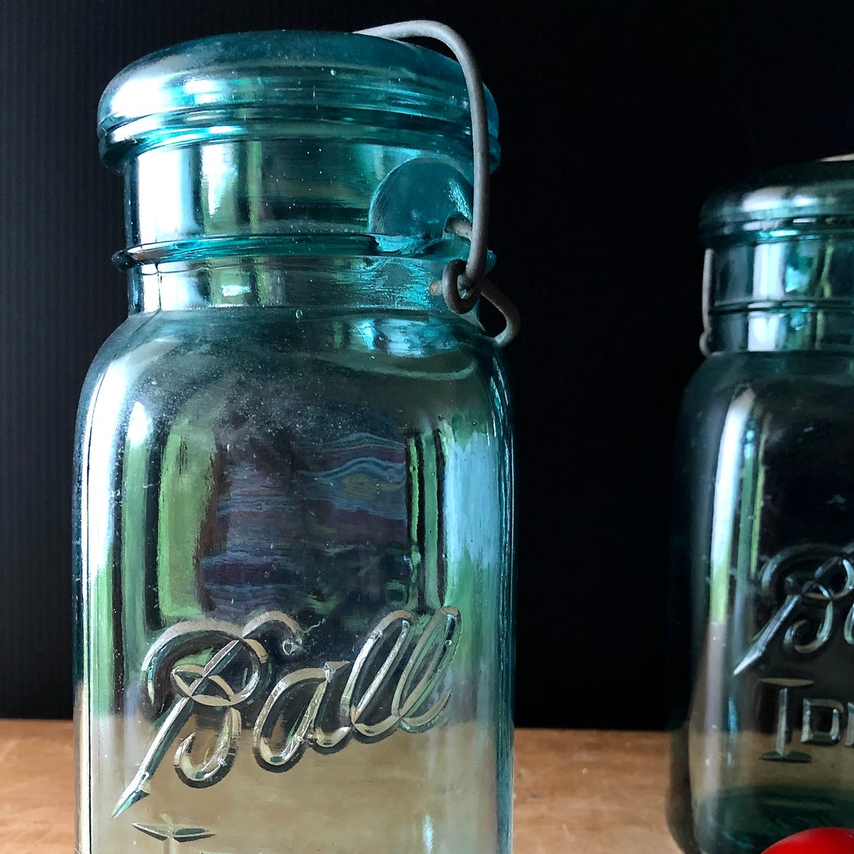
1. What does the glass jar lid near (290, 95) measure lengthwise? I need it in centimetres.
8.1
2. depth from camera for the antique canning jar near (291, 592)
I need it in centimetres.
40.8
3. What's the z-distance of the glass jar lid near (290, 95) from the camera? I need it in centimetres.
39.2
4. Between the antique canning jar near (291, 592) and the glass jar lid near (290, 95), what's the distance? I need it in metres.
0.105
